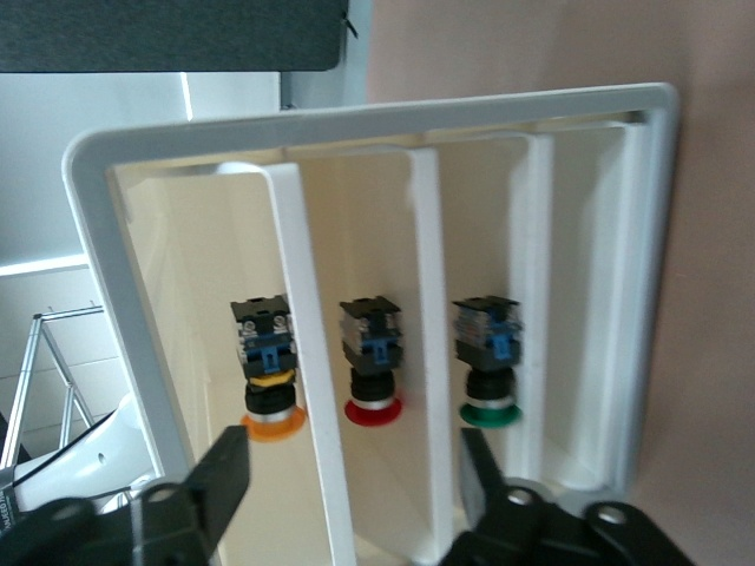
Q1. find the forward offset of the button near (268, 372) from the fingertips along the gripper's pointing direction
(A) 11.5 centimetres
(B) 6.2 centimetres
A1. B

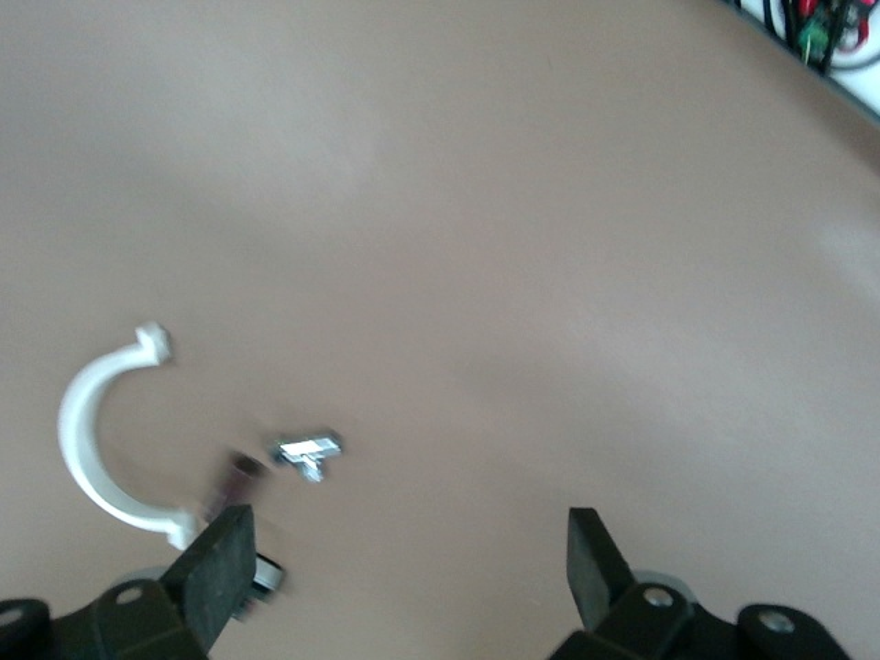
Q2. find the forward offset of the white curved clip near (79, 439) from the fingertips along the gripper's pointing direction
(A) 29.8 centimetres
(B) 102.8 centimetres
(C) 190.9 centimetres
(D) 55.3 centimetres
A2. A

